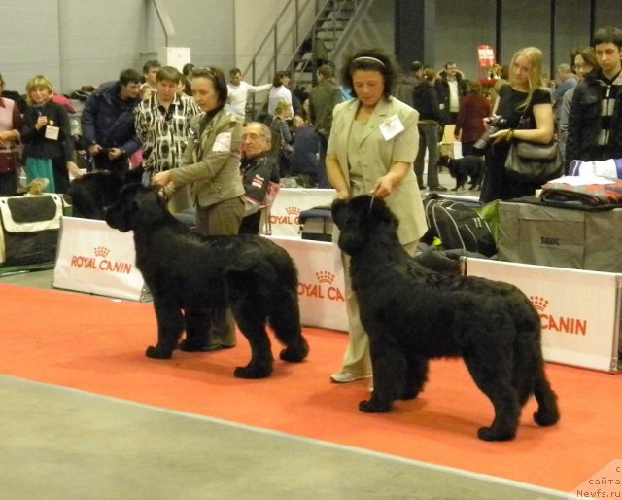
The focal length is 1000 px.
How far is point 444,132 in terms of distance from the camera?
14328mm

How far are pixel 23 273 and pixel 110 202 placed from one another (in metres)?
2.64

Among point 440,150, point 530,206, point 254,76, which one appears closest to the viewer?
point 530,206

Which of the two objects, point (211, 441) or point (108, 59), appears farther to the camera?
point (108, 59)

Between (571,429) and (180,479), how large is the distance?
5.09ft

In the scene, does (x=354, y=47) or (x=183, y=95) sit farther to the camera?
(x=354, y=47)

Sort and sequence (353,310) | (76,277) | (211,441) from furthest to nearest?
(76,277)
(353,310)
(211,441)

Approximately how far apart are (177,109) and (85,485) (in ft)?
10.1

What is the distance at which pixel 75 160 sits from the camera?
28.9 feet

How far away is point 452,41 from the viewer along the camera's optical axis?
20297 mm

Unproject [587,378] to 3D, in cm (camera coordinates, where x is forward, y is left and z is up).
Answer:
(469, -130, -60)

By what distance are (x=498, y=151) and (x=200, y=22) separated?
11.0 m

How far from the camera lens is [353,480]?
130 inches

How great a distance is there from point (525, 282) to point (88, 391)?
2.21 m

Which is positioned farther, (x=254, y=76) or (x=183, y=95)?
(x=254, y=76)

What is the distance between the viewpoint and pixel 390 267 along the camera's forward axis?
402cm

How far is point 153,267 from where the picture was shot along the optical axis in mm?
4887

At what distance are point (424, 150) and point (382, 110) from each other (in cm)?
790

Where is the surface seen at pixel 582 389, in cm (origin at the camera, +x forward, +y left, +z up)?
(450, -122, -63)

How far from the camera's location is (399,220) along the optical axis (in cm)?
430

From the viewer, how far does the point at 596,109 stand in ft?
17.4

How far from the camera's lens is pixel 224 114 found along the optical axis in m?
4.96

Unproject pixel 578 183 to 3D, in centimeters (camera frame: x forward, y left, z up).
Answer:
(512, -137, 34)
